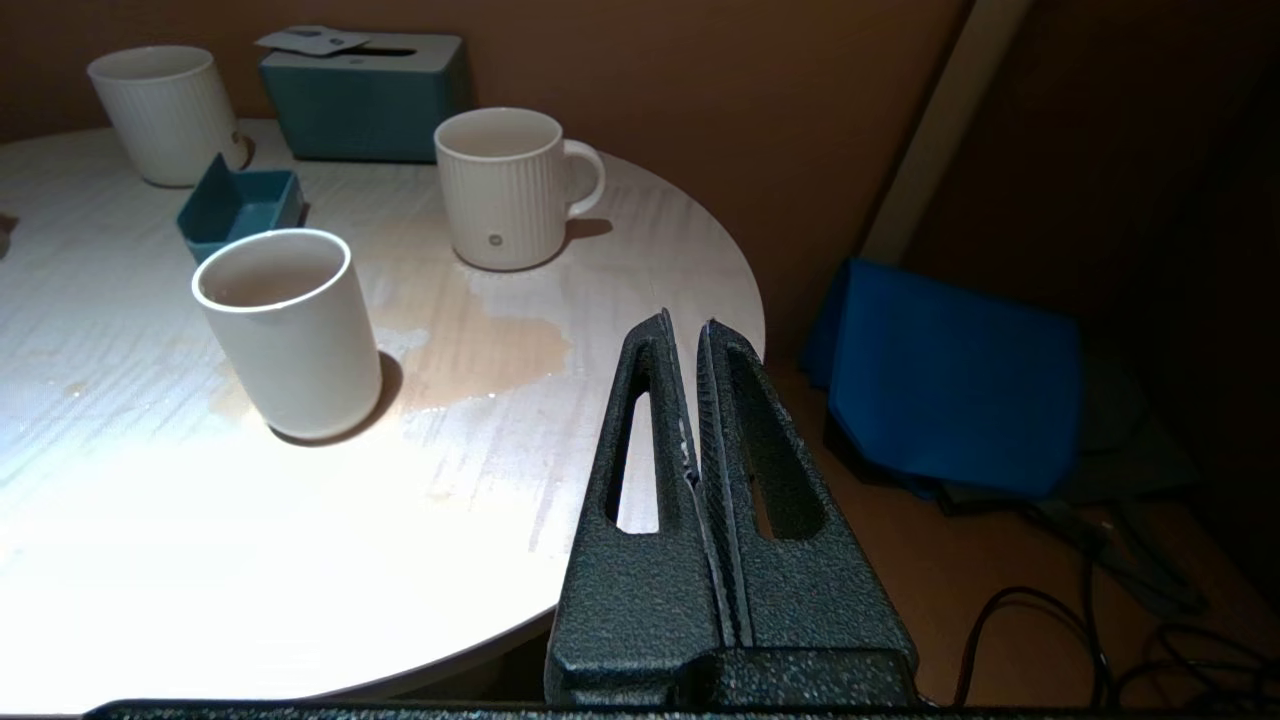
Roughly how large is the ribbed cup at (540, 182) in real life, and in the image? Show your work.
Actual span: about 13.2 cm
Edges: (444, 200), (606, 170)
Span in pixels = sqrt((606 - 444)^2 + (200 - 170)^2) = 165 px
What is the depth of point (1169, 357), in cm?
73.1
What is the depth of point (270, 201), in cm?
56.3
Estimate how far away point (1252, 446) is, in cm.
65.2
